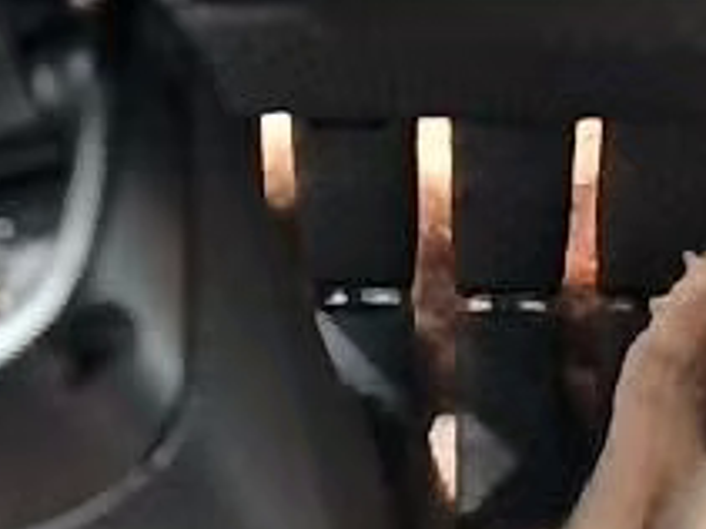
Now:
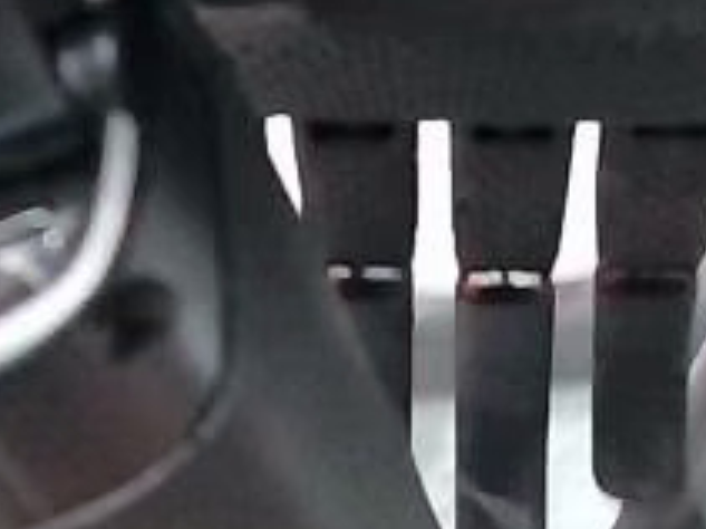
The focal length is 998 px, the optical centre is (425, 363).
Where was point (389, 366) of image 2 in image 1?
on the gripper
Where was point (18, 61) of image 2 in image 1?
on the gripper
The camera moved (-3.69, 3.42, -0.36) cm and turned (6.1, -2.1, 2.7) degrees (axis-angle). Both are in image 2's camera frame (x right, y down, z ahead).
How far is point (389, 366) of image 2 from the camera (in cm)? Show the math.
In image 1: it moves with the camera, so can't triangulate
Depth by eye ≈ 12.0 cm
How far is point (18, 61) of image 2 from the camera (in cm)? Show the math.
In image 1: it moves with the camera, so can't triangulate
Depth by eye ≈ 5.6 cm
